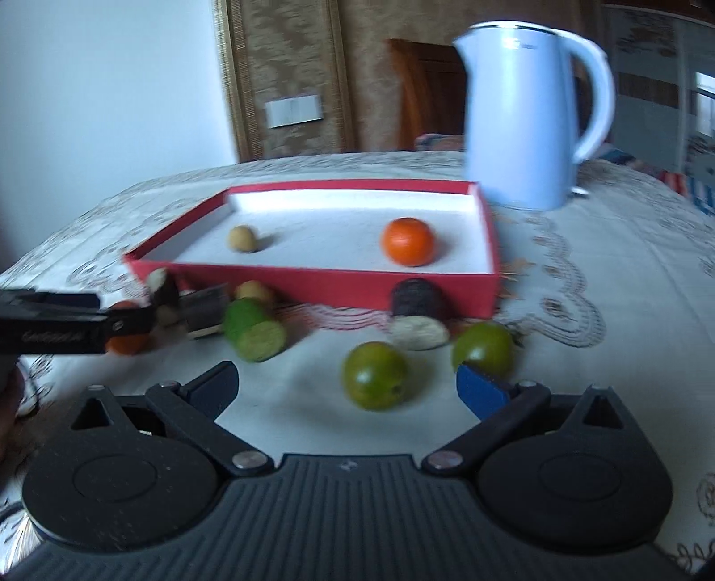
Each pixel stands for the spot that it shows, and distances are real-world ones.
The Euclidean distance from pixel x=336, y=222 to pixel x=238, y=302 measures 18 centimeters.
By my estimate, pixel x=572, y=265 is 24 centimeters from the camera.
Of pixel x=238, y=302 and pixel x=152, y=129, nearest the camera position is pixel x=238, y=302.
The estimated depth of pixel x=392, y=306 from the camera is 19 centimeters.
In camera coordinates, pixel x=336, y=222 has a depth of 35 centimeters.
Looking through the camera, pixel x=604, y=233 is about 28 centimeters away.
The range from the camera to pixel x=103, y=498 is 4 centimeters.
